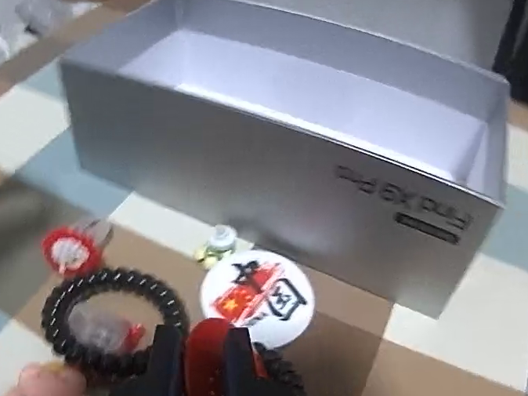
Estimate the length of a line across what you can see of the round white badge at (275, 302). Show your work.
Actual span: about 4.2 cm
Edges: (211, 269), (310, 321)
Span in the image = sqrt((310 - 211)^2 + (321 - 269)^2) = 112 px
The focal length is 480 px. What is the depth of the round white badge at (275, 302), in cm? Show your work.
Depth = focal length * actual span / span in the image = 480 * 4.2 / 112 = 18.0 cm
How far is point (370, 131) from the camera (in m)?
0.239
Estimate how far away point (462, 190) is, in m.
0.131
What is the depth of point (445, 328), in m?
0.166
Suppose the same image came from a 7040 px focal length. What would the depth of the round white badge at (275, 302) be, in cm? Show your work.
Depth = focal length * actual span / span in the image = 7040 * 4.2 / 112 = 264.0 cm
